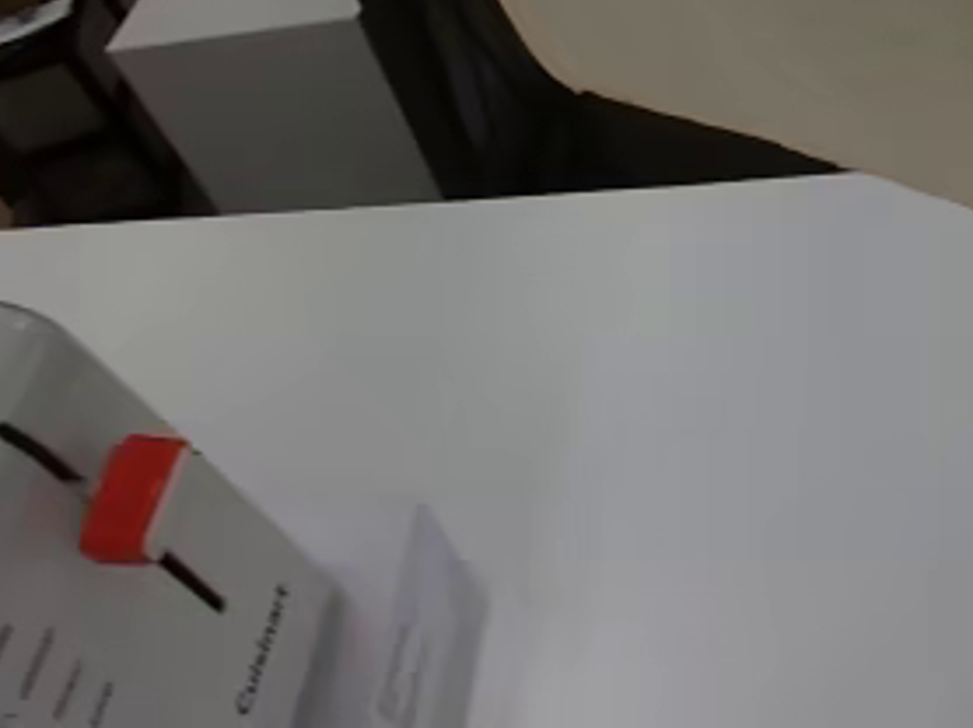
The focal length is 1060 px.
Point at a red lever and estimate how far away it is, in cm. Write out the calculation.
Location: (131, 498)
Opposite edges: (110, 561), (152, 435)
Apparent span = sqrt((152 - 110)^2 + (561 - 435)^2) = 133 px
Physical span ≈ 3.5 cm
Distance from the camera = focal length * physical span / apparent span = 1060 * 3.5 / 133 = 27.9 cm
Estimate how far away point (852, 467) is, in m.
0.45
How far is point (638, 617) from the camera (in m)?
0.43
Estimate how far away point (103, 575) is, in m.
0.29
